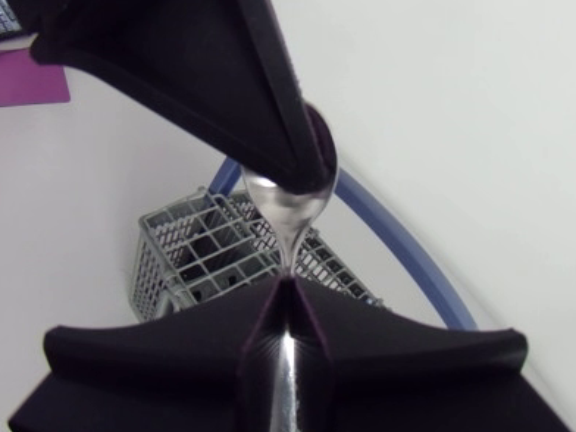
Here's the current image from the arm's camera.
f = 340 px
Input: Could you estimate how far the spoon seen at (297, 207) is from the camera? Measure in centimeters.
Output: around 9.8 cm
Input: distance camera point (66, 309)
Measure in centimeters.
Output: around 25.5 cm
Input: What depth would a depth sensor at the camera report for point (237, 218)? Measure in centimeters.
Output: around 26.3 cm
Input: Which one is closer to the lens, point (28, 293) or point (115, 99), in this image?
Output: point (28, 293)
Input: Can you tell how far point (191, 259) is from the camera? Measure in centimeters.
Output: around 23.0 cm
